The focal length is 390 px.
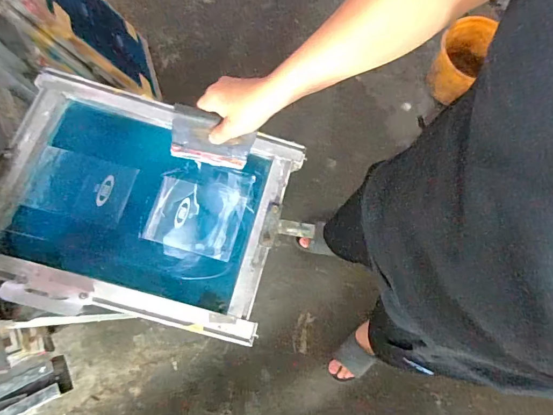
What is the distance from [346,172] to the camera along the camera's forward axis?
1478 millimetres

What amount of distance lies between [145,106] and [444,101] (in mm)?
1168

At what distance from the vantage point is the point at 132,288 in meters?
0.657

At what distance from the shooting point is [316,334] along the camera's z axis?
4.347ft

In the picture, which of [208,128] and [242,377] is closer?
[208,128]

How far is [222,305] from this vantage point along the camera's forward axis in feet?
2.202

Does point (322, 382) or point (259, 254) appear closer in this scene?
point (259, 254)

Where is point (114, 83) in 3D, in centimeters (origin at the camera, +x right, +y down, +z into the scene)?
(-51.1, -39.3, 125.5)

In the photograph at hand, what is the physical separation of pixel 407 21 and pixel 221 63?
1.385 meters

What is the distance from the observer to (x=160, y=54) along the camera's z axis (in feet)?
5.204

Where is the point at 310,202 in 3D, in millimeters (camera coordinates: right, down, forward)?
(125, -17, 1424)

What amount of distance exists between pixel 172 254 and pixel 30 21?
2.590ft

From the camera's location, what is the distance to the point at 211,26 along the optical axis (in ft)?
5.302

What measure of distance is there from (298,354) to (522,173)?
1.189 metres

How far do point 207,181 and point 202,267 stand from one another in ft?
0.522

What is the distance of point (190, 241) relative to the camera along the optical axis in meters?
0.699

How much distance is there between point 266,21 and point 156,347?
133.0 cm

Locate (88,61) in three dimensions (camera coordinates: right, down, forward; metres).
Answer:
(-0.556, -0.432, 1.180)

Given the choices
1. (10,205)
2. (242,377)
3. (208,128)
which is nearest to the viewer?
(208,128)

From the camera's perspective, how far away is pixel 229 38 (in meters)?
1.641

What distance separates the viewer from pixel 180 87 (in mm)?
1639

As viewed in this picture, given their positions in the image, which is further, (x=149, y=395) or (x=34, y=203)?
(x=149, y=395)

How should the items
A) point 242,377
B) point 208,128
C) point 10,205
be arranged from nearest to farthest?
point 208,128 < point 10,205 < point 242,377
